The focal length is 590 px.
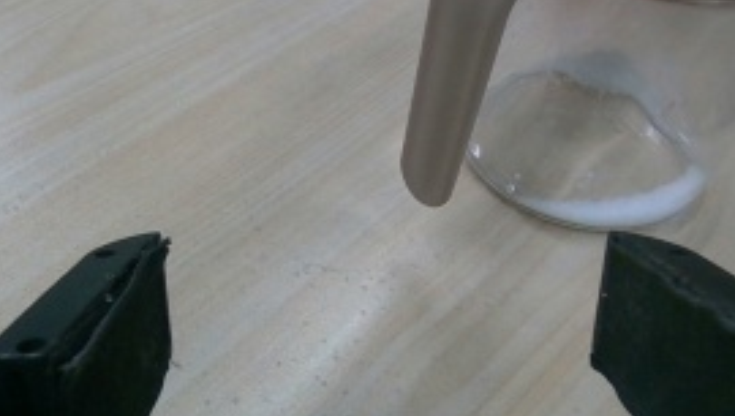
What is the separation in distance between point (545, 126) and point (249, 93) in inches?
3.99

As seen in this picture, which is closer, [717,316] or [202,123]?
[717,316]

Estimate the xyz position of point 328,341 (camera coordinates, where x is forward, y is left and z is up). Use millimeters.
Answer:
(150, 10, -34)

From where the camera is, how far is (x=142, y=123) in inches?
7.73

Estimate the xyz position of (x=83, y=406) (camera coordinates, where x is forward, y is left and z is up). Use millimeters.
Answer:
(64, 32, -22)

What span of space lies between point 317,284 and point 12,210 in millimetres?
95

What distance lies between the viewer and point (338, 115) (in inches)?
8.03

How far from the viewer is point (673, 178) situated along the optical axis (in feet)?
0.608

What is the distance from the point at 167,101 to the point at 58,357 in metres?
0.156

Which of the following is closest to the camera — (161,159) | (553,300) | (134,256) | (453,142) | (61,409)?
(61,409)

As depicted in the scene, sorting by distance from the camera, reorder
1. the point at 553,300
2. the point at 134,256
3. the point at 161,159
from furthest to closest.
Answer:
the point at 161,159 → the point at 553,300 → the point at 134,256

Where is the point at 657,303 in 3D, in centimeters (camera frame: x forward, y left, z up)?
(8.1, -3.9, -1.3)

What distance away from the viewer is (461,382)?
14.6 centimetres

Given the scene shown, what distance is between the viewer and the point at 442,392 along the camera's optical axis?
14.3cm

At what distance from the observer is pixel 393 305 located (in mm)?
158

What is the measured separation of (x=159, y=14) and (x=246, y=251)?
0.409ft

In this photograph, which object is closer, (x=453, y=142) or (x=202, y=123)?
(x=453, y=142)

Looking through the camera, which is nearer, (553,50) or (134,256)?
(134,256)

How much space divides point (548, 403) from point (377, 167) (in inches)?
3.39

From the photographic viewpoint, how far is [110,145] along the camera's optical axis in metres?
0.189

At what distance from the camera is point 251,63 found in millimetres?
219

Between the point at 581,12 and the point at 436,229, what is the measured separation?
0.069m

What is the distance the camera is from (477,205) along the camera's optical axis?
0.182m
